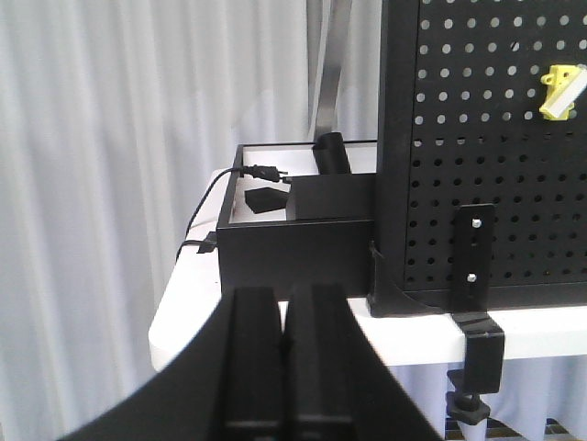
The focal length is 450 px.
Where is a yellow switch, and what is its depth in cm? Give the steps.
Location: (561, 90)
Endpoints: (563, 64), (563, 119)
Apparent span = 119 - 64 = 55 px
Physical span ~ 3.8 cm
Distance = focal length * physical span / apparent span = 450 * 3.8 / 55 = 31.1 cm
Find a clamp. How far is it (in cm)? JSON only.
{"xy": [478, 322], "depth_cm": 35.9}
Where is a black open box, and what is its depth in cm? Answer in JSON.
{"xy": [293, 225], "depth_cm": 38.0}
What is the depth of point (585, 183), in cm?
34.5
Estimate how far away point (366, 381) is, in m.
0.075
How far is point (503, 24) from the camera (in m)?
0.310
